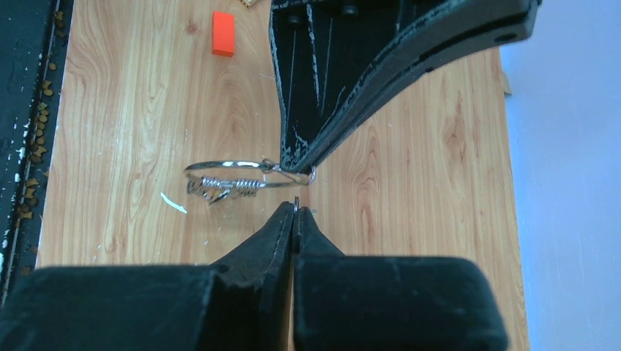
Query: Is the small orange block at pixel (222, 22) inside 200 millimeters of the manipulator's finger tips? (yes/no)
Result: no
